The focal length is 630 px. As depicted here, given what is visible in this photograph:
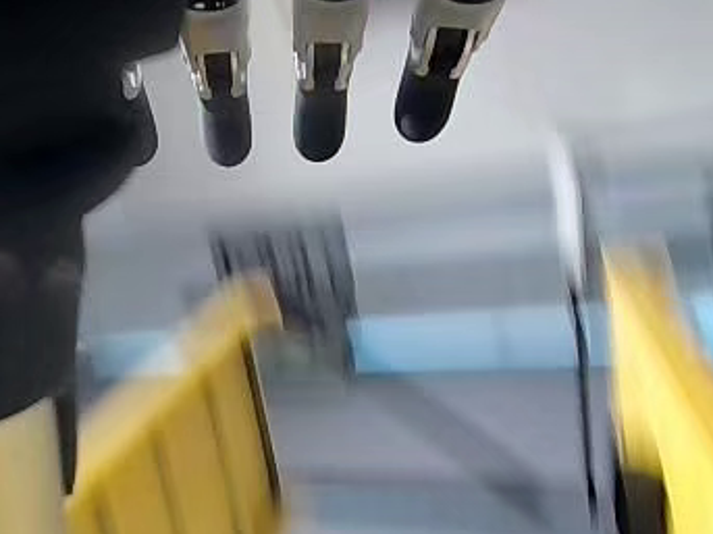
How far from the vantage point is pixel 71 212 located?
0.225 ft

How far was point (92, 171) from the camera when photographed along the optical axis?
66 mm

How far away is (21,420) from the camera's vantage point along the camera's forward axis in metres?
0.088

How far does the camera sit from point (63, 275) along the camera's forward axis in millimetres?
79

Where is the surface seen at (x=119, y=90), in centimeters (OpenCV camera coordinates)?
(-2.5, -1.9, 6.4)

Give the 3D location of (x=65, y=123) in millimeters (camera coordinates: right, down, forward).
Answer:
(-29, -15, 61)

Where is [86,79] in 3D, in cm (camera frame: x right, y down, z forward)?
(-2.7, -1.8, 5.9)

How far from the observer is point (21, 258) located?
69 mm

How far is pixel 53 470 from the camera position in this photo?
103mm

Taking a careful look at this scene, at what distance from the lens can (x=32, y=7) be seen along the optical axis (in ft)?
0.168

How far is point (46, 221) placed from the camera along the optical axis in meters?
0.066

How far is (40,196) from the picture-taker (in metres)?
0.063
